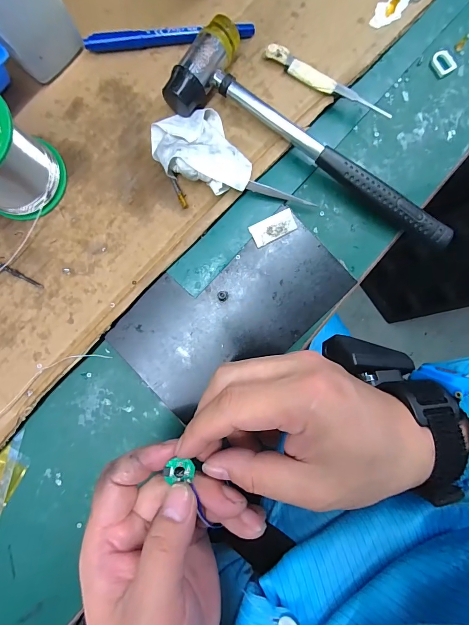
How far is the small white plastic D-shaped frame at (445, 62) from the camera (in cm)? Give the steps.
Opposite edges: (435, 52), (450, 73)
Physical size parallel to the image plane ≈ 2.3 cm
Apparent size = √((450 − 435)² + (73 − 52)²) = 26 px
Focal length ≈ 320 px
Distance = focal length × physical size / apparent size = 320 × 2.3 / 26 = 28.3 cm
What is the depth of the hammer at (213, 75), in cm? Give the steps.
Opposite edges: (207, 23), (446, 247)
Physical size parallel to the image plane ≈ 27.1 cm
Apparent size = √((446 − 207)² + (247 − 23)²) = 328 px
Distance = focal length × physical size / apparent size = 320 × 27.1 / 328 = 26.4 cm
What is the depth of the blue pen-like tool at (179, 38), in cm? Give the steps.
Opposite edges: (83, 44), (254, 30)
Physical size parallel to the image plane ≈ 14.4 cm
Apparent size = √((254 − 83)² + (44 − 30)²) = 172 px
Distance = focal length × physical size / apparent size = 320 × 14.4 / 172 = 26.8 cm
